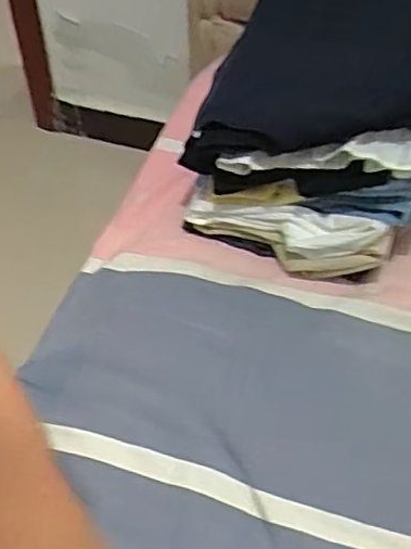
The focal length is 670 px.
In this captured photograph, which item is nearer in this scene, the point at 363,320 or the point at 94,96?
the point at 363,320

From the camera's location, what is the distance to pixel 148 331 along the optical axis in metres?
0.734

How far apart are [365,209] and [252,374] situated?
0.719ft

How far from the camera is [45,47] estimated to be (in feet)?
5.079

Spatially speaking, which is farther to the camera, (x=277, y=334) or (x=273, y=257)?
(x=273, y=257)

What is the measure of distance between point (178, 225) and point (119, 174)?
2.769ft

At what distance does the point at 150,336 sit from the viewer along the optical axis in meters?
0.727

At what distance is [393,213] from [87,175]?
1.098 meters

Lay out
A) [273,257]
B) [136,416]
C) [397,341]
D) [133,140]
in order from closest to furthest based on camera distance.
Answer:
[136,416] → [397,341] → [273,257] → [133,140]

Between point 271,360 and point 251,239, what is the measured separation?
0.537 feet

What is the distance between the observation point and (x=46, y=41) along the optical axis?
1.538m

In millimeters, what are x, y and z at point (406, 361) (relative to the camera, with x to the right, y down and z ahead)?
(216, 94, 724)

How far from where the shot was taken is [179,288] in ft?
2.569

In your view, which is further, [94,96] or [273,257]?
[94,96]

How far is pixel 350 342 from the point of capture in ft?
2.418

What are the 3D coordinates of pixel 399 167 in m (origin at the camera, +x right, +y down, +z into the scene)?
(0.190, -0.105, 0.665)

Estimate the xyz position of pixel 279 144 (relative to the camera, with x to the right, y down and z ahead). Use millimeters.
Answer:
(73, -129, 673)

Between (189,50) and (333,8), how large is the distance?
0.552 metres

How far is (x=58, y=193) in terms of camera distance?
5.713ft

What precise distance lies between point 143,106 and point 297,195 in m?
0.922

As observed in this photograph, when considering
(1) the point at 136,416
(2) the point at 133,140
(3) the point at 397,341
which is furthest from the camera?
(2) the point at 133,140

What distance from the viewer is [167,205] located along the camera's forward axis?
87.5cm

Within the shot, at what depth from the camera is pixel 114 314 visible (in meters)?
0.758
